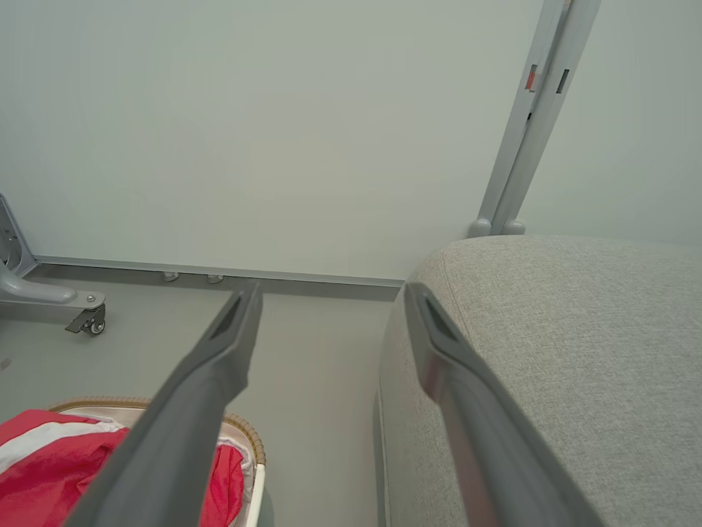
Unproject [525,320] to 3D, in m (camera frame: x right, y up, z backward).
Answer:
(0.145, -0.047, -0.310)

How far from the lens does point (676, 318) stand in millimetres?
305

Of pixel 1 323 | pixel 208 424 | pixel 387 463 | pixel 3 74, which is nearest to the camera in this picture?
pixel 208 424

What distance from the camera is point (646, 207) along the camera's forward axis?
2.293ft

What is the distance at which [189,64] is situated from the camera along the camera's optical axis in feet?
1.76

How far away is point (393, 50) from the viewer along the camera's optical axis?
544 mm

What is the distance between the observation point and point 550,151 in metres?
0.64

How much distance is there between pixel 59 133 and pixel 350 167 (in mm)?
525

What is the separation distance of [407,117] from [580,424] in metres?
0.51

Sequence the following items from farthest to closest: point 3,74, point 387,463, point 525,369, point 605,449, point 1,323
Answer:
point 1,323, point 3,74, point 387,463, point 525,369, point 605,449

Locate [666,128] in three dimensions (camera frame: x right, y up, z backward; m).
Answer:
(0.524, 0.224, -0.616)

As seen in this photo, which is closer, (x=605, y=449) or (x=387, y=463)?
(x=605, y=449)

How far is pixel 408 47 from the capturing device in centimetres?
54.3

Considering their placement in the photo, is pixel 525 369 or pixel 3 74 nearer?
pixel 525 369

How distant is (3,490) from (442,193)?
0.72m

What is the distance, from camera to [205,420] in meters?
0.07

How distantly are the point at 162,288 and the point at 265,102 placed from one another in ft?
1.62

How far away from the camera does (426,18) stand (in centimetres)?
52.3

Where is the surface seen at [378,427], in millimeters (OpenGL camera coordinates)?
(44, -266, -585)

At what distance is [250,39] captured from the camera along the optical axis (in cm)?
52.3

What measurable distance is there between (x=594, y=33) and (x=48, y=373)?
1055 millimetres

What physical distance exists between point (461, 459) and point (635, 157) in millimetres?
773
